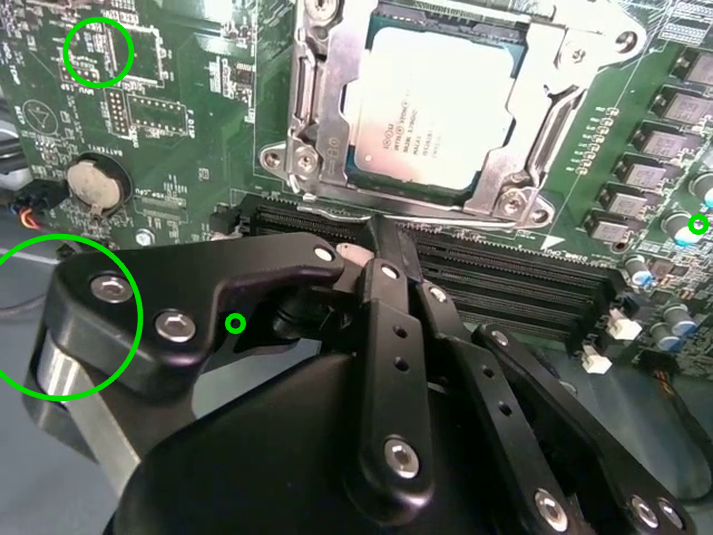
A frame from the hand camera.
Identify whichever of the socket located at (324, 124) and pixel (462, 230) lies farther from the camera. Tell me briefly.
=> Pixel (462, 230) sits farther back.
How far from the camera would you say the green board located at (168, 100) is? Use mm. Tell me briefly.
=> 146 millimetres or so.
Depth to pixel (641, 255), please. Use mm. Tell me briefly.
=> Roughly 158 millimetres from the viewpoint.
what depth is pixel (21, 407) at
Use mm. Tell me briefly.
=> About 140 millimetres from the camera.
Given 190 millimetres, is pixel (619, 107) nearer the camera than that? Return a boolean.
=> true
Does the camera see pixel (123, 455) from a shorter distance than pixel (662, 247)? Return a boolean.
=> true
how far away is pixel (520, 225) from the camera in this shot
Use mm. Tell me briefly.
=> The camera is 155 millimetres from pixel (520, 225).
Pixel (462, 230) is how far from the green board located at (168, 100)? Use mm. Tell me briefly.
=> Around 111 millimetres, point to point.
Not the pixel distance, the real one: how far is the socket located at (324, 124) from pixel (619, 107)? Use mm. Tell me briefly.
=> I'd say 88 millimetres.
